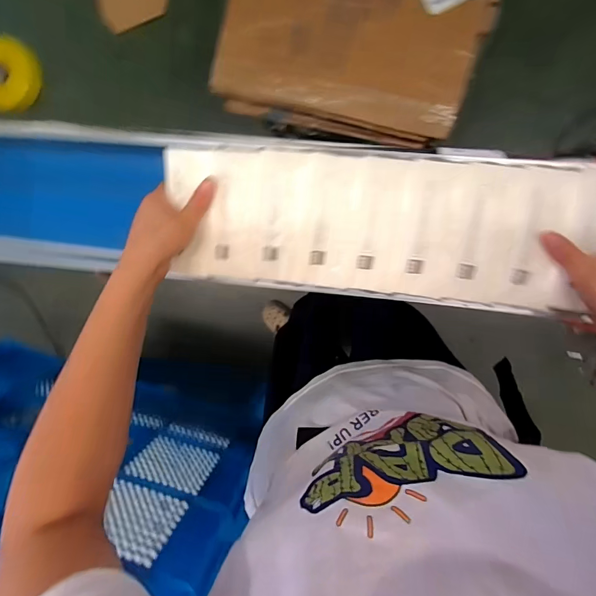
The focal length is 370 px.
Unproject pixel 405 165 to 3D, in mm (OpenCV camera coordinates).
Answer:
(106, -131, 357)

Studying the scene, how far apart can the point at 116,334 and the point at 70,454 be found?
104mm

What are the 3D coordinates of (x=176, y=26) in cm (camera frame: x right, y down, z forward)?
(-45.9, -103.3, 135.7)

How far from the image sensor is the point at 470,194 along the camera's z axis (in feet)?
1.172

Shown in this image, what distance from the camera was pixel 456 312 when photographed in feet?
3.941

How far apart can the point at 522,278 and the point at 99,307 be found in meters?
0.417

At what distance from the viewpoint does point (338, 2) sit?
0.756 m

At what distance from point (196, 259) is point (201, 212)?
0.170 feet

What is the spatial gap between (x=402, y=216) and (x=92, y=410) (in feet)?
1.119

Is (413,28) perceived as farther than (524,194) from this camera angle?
Yes

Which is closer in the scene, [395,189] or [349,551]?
[349,551]

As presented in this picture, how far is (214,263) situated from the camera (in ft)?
1.350

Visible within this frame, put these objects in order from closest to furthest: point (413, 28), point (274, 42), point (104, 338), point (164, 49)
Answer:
point (104, 338) < point (413, 28) < point (274, 42) < point (164, 49)

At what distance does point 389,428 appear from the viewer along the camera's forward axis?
13.71 inches

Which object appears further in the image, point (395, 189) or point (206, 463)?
point (206, 463)

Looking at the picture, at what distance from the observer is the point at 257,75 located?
822 millimetres

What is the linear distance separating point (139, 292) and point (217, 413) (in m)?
1.203

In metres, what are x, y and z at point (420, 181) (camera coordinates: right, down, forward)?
(0.121, -0.115, 0.359)

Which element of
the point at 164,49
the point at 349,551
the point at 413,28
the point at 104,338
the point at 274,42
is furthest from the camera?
the point at 164,49

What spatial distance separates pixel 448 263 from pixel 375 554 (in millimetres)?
266

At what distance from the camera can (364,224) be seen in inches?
14.78

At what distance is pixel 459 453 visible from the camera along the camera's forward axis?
252mm

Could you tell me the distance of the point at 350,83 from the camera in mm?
777
